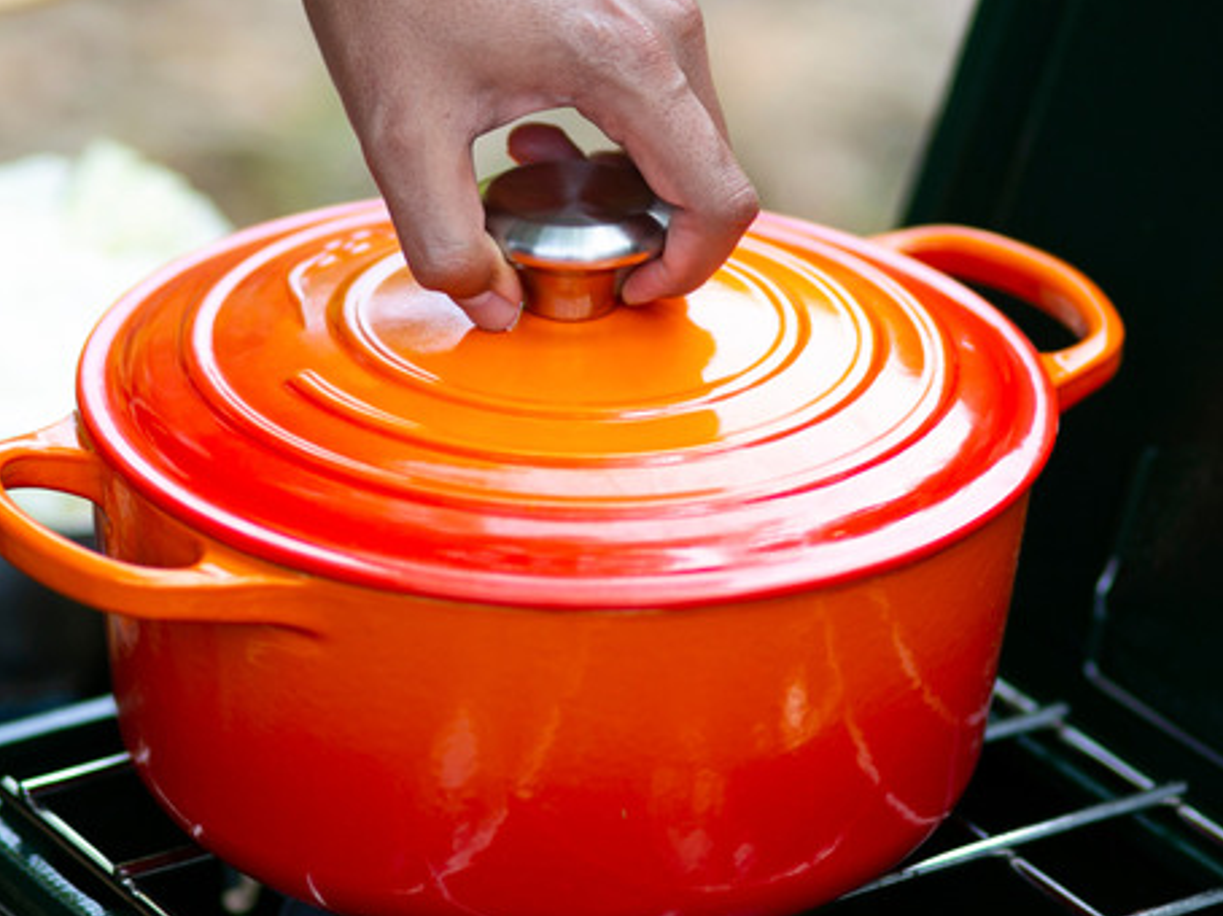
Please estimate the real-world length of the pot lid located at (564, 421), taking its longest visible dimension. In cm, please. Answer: ~22.9 cm
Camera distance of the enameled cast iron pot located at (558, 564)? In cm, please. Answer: ~72.5 cm
